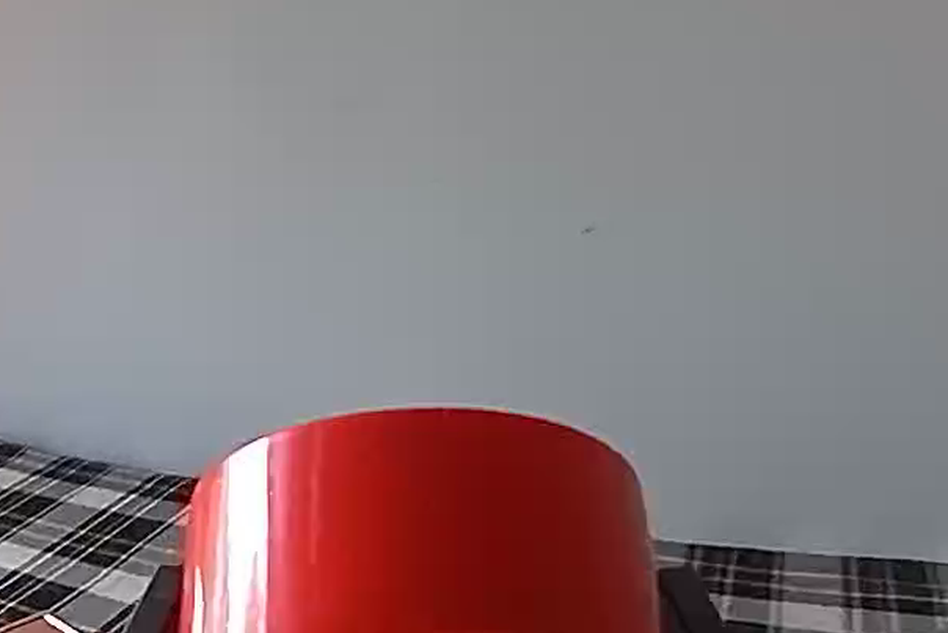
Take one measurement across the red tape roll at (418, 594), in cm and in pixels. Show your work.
Actual size ≈ 4.9 cm
Edge pixels: (178, 597), (656, 574)
Apparent size = √((656 − 178)² + (597 − 574)²) = 479 px
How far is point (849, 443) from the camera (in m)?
0.362
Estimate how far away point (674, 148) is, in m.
0.361
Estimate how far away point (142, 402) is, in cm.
49.2
